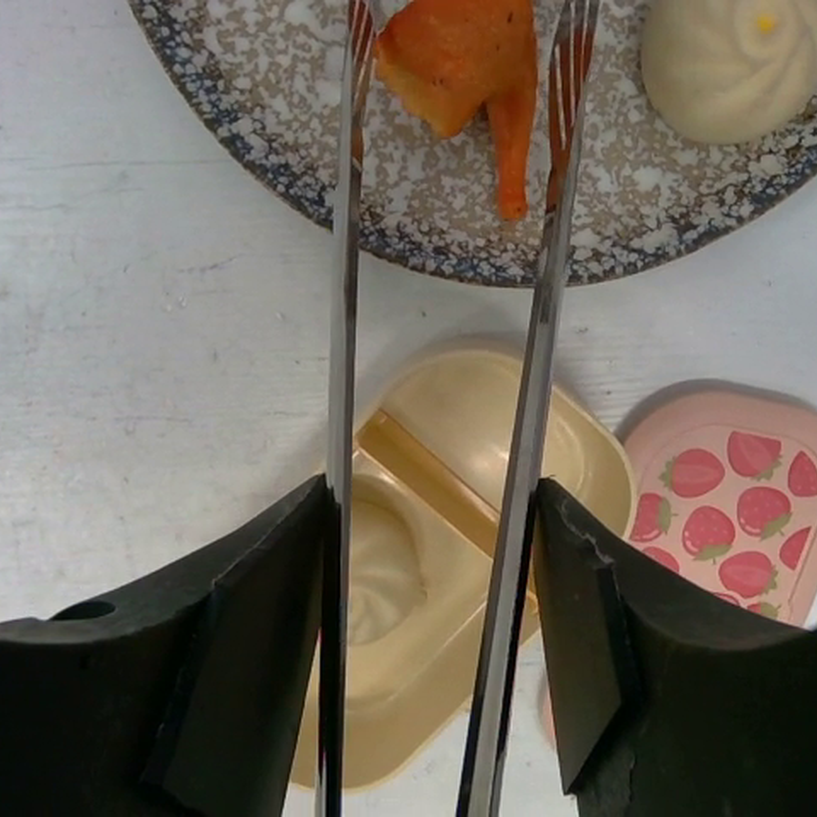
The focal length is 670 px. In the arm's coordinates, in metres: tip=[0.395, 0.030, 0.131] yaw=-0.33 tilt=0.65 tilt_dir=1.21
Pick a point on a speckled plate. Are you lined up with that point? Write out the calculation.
Speckled plate: pixel (254, 63)
Going straight down, the gripper lands at: (438, 391)
Gap right in the picture: about -0.061 m
Gap up in the picture: about 0.112 m
Picture right, in the arm's axes = (cos(yaw), sin(yaw)) = (cos(-0.33), sin(-0.33)) = (0.946, -0.324)
Picture up, in the arm's axes = (-sin(yaw), cos(yaw)) = (0.324, 0.946)
Move = gap right * picture right + gap up * picture up = -0.061 * (0.946, -0.324) + 0.112 * (0.324, 0.946) = (-0.021, 0.126) m
Target = tip + move = (0.395, 0.030) + (-0.021, 0.126) = (0.374, 0.156) m
Length of the move = sqrt((-0.021)^2 + 0.126^2) = 0.128 m
Lined up (within 0.02 m)? 0.128 >= 0.02, so no
